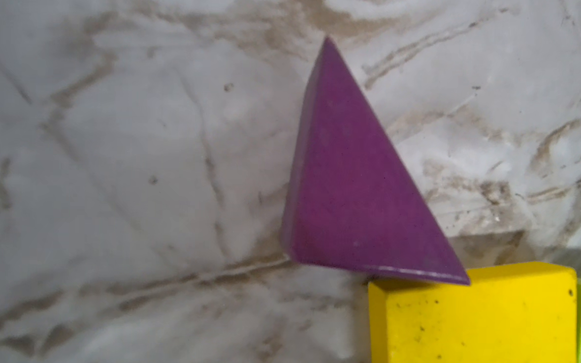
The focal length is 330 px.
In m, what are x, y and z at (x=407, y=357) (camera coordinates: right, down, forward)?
(0.030, 0.042, 0.077)

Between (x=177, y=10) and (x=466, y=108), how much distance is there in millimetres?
82

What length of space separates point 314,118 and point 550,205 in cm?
9.0

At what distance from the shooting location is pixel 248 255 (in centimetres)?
9.0

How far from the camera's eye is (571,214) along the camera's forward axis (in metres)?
0.098

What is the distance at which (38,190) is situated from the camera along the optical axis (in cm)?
8.8

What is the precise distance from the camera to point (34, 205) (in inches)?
3.45

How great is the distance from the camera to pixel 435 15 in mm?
98

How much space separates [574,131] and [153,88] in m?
0.128

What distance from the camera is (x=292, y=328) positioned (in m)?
0.090

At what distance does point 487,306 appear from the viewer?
3.11 inches

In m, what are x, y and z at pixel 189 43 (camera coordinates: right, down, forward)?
(-0.024, -0.031, 0.092)

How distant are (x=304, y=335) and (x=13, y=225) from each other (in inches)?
2.85

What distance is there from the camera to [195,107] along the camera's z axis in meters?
0.092

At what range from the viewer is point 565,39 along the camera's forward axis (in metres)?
0.102

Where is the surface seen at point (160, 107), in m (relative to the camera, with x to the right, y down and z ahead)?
(-0.031, -0.016, 0.091)

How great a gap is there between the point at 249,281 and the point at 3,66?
0.070m

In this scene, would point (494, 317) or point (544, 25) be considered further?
point (544, 25)

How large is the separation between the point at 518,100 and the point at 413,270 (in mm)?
73
